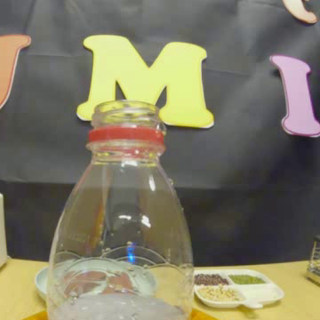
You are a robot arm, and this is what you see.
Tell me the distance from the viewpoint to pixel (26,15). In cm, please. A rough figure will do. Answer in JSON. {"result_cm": 69}
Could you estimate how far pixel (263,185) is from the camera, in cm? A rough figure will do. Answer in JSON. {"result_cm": 75}
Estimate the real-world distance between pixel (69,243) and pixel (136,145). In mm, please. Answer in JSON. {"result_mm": 48}
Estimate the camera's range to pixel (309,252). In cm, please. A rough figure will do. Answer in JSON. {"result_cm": 76}
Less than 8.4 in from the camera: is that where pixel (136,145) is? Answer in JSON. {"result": true}
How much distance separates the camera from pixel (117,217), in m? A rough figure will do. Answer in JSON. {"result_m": 0.10}
